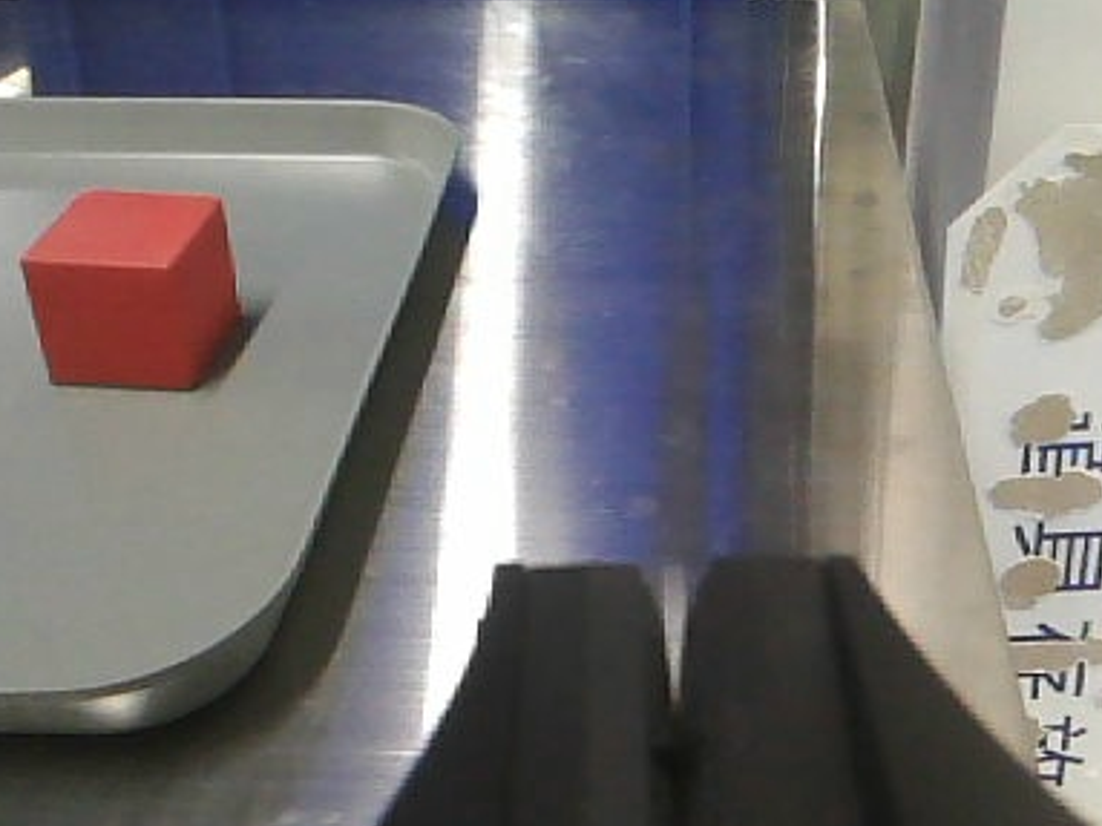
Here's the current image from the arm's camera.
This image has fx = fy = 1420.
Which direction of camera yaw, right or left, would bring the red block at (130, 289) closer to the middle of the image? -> left
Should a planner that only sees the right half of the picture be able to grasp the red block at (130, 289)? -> no
